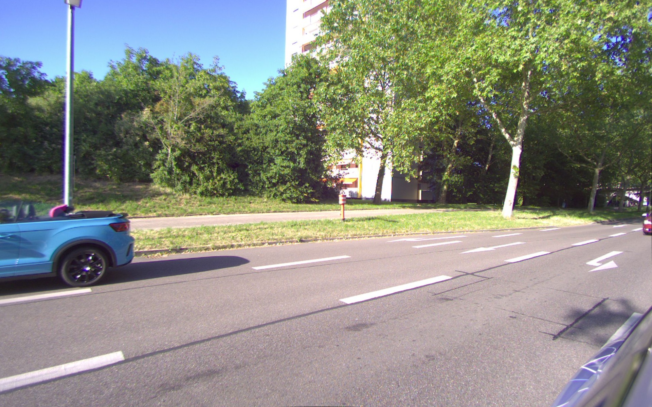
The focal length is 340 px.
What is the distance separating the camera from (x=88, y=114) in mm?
20222

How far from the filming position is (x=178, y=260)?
8.11 m

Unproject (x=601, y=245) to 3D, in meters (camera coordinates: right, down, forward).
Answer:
(9.84, 1.56, 11.87)

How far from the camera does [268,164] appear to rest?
72.8ft

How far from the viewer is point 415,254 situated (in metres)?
9.38

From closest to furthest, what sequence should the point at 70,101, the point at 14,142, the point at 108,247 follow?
the point at 108,247 < the point at 70,101 < the point at 14,142

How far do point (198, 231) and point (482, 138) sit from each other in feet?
128

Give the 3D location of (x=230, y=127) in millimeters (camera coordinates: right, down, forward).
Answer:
(-6053, -4618, 22254)

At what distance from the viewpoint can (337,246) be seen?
10834 mm

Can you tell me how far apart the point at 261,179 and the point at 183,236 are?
11.6 m

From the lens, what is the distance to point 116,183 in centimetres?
1804

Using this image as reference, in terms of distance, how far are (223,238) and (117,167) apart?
37.3 ft

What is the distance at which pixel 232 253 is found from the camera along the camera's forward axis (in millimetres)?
9312

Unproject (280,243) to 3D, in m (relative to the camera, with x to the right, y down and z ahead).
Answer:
(-1.36, 1.41, 11.15)

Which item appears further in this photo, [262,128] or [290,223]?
[262,128]

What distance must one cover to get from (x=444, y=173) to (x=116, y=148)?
111ft

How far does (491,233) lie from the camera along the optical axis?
1559 cm

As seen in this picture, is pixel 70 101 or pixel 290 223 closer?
pixel 70 101

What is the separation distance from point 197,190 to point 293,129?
7586mm

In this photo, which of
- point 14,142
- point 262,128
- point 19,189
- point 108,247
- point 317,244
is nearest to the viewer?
point 108,247

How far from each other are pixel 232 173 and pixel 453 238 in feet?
42.6

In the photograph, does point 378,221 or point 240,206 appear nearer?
point 378,221

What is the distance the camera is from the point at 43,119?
18.0 metres
